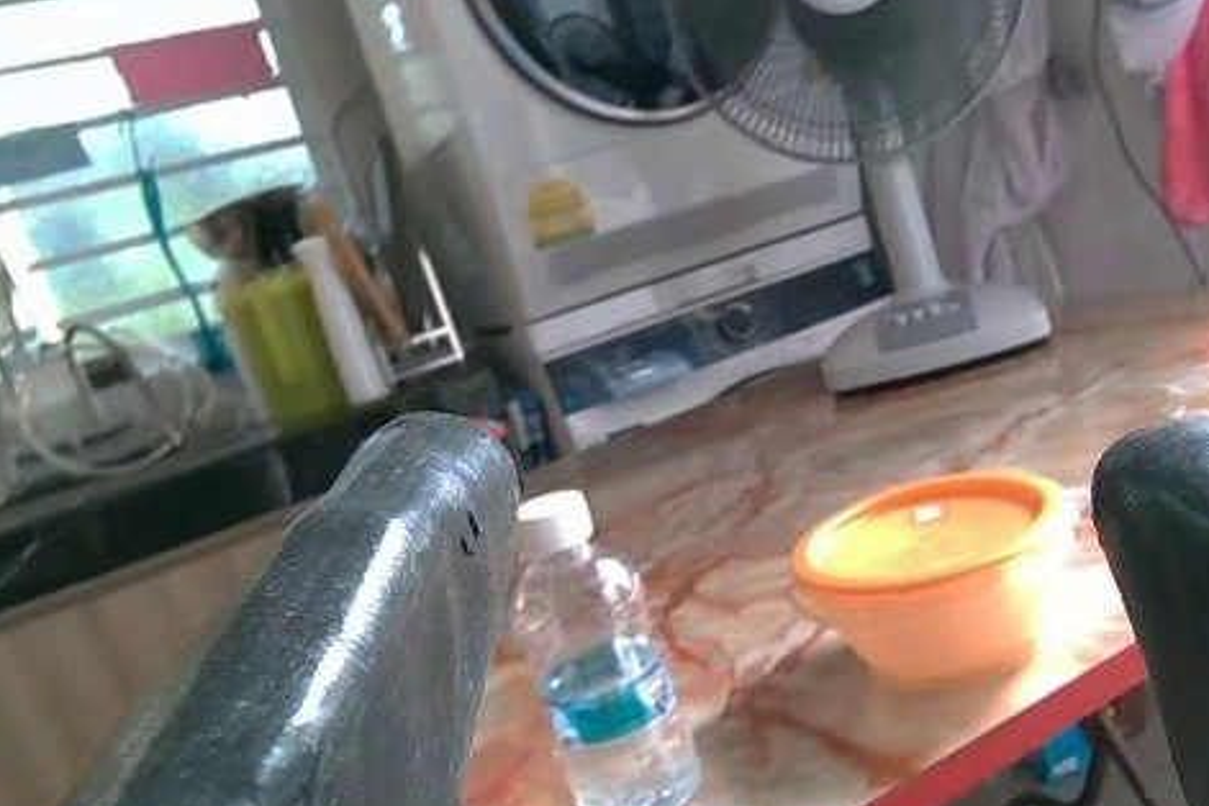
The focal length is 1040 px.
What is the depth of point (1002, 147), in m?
1.356
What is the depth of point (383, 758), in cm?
6.7
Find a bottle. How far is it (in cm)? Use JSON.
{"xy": [607, 673], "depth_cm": 41.4}
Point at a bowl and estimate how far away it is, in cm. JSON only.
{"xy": [933, 576], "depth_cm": 42.8}
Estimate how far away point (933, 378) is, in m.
1.031
